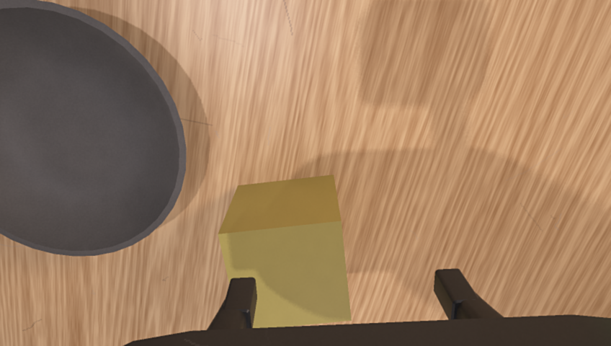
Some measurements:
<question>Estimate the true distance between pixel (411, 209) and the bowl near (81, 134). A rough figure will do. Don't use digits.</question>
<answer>seventeen centimetres</answer>
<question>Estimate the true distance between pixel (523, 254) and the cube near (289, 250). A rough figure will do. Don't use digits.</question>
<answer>fourteen centimetres</answer>
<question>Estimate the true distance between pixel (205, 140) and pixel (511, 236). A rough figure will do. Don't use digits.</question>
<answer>seventeen centimetres</answer>
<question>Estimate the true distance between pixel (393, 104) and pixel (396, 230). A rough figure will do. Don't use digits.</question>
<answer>seven centimetres</answer>
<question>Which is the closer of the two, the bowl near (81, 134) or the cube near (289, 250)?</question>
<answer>the cube</answer>
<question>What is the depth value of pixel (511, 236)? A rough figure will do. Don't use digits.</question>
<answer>twenty-one centimetres</answer>
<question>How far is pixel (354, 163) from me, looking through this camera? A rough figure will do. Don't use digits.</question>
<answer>twenty centimetres</answer>
